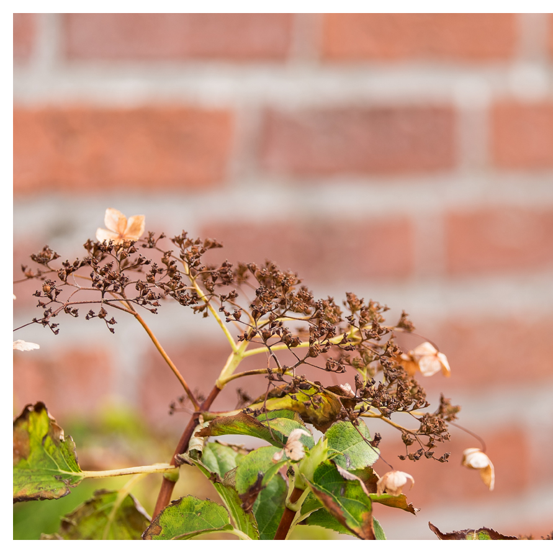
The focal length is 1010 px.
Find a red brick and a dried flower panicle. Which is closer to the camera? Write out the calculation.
Red brick: at (178, 36), depth ≈ 94.8 cm
Dried flower panicle: at (252, 319), depth ≈ 34.2 cm
Comparison: 34.2 < 94.8
Closer: dried flower panicle
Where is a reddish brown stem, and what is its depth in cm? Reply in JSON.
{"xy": [180, 450], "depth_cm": 33.8}
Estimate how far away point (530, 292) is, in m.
1.118
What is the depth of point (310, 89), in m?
0.999
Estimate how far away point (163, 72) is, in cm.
95.0
